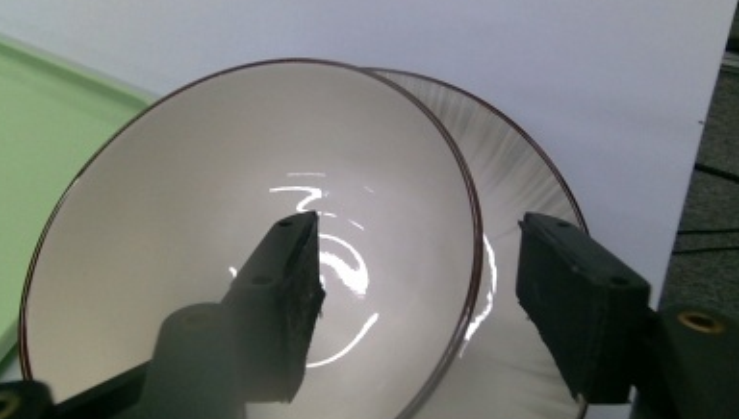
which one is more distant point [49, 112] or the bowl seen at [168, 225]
point [49, 112]
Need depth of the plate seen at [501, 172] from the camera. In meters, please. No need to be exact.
0.16m
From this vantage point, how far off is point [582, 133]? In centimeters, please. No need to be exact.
19cm
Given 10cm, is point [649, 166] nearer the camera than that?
no
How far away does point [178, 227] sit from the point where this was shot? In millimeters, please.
145mm
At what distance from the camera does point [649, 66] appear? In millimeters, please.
199mm
